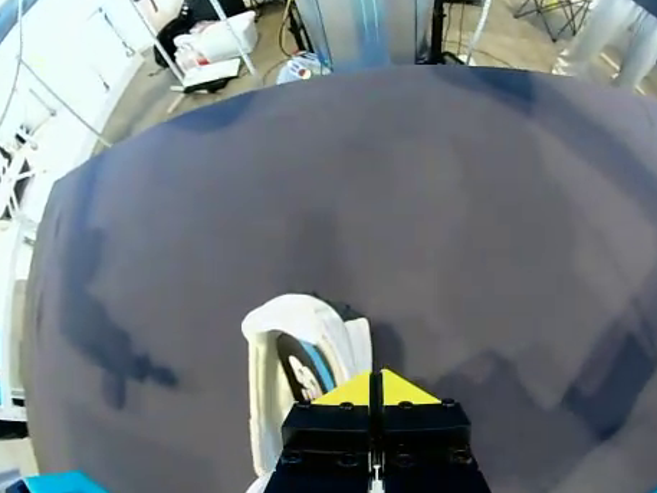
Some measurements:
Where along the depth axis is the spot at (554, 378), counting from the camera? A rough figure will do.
Depth: 21 centimeters.
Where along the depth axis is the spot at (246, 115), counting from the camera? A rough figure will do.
Depth: 41 centimeters.
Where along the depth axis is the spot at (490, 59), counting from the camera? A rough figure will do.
Depth: 132 centimeters.
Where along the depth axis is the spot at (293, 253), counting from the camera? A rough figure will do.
Depth: 32 centimeters.
